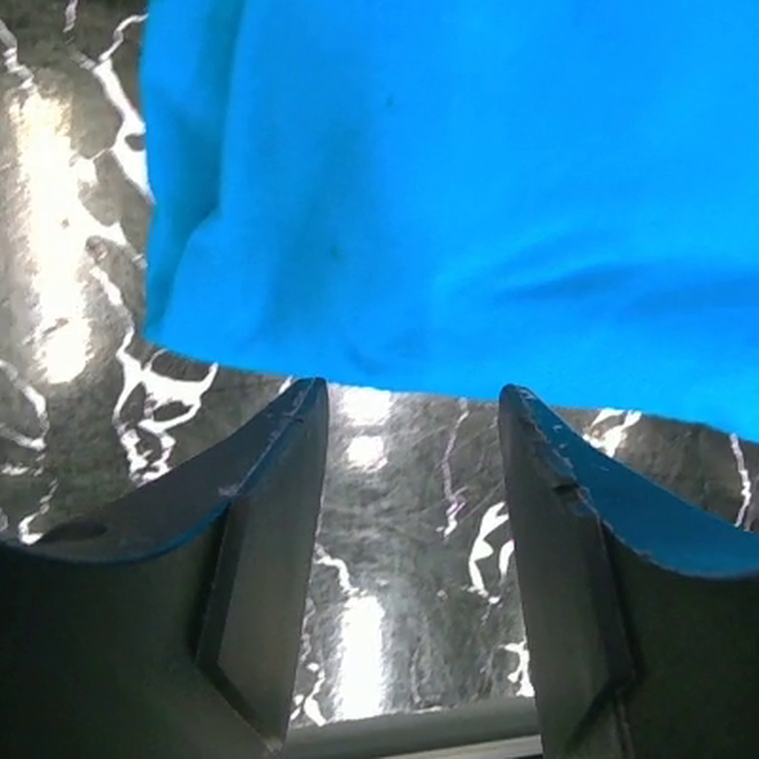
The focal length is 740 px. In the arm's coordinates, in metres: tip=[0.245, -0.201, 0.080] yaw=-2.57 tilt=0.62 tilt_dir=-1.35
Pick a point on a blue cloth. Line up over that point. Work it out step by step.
Blue cloth: at (649, 131)
Where the gripper would land: (370, 332)
Offset right in the image ≈ 0.073 m
Offset up in the image ≈ 0.051 m
Image right, in the arm's axes = (cos(yaw), sin(yaw)) = (cos(-2.57), sin(-2.57)) = (-0.841, -0.541)
Image up, in the arm's axes = (-sin(yaw), cos(yaw)) = (0.541, -0.841)
Move = offset right · image right + offset up · image up = 0.073 · (-0.841, -0.541) + 0.051 · (0.541, -0.841) = (-0.034, -0.082) m
Goal = tip + move = (0.245, -0.201) + (-0.034, -0.082) = (0.211, -0.283) m
Distance to move = √((-0.034)² + (-0.082)²) = 0.089 m
Lined up before moving (within 0.02 m)? 0.089 ≥ 0.02, so no
